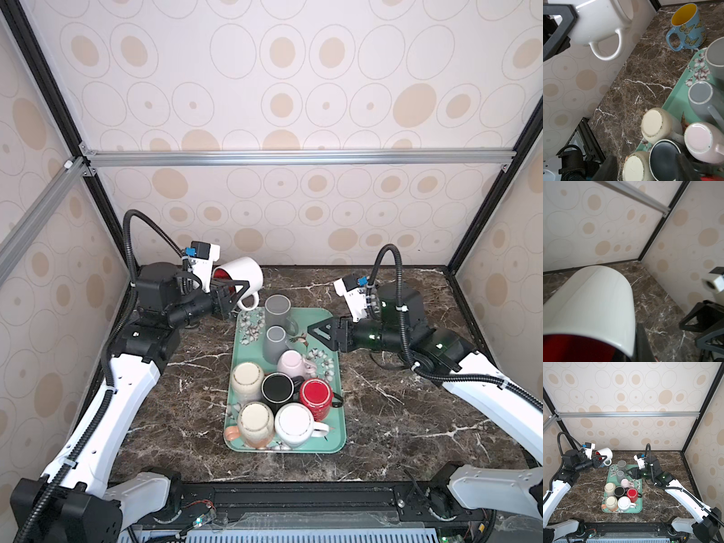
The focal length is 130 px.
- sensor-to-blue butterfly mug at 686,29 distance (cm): 39.2
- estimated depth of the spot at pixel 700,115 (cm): 29.8
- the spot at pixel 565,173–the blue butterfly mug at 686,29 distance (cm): 53.6
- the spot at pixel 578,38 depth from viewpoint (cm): 18.7
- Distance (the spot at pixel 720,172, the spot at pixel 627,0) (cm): 36.3
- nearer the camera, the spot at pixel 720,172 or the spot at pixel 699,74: spot at pixel 720,172
